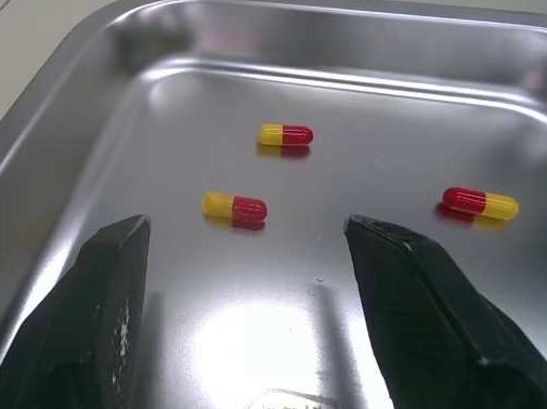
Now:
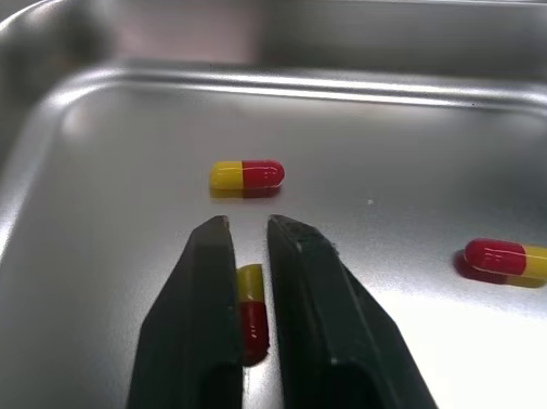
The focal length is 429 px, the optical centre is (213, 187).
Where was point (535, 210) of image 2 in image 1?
[499, 174]
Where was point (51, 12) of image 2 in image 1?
[156, 12]
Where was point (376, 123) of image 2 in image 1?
[386, 109]
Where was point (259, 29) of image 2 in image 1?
[302, 35]
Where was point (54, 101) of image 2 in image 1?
[147, 76]
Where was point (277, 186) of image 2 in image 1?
[307, 145]
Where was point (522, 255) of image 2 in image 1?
[483, 199]
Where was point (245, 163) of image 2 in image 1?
[285, 127]
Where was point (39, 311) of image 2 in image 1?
[135, 209]
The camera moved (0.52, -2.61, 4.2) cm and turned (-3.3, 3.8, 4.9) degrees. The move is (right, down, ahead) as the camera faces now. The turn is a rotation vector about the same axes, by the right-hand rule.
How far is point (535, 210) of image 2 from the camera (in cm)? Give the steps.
In image 1: (499, 174)
Lens distortion: small
With the camera's turn undone = (499, 174) rotated by (3.3, -3.8, -4.9) degrees = (458, 128)
Parallax in y = 128 − 210 = -82 px
Pixels from centre = 128 − 187 = -59 px
Depth = (focal length × move down − pixels from centre × move ahead) / parallax = (429 × (-2.61) − (-59) × 4.2) / (-82) = (-1119.69 − (-247.8)) / (-82) = -871.89 / (-82) = 10.6 cm
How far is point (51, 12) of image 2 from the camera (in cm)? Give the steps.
In image 1: (156, 12)
Lens distortion: small
With the camera's turn undone = (156, 12) rotated by (3.3, -3.8, -4.9) degrees = (108, -13)
Parallax in x = 108 − 51 = 57 px
Pixels from centre = 108 − 213 = -105 px
Depth = (focal length × move right − pixels from centre × move ahead) / parallax = (429 × 0.52 − (-105) × 4.2) / 57 = (223.08 − (-441)) / 57 = 664.08 / 57 = 11.7 cm
